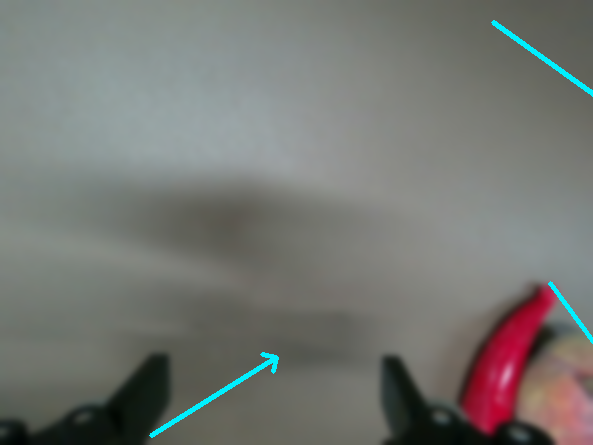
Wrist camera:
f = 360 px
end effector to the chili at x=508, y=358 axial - 5.2 cm
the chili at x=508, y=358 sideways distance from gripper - Right: 13.8 cm
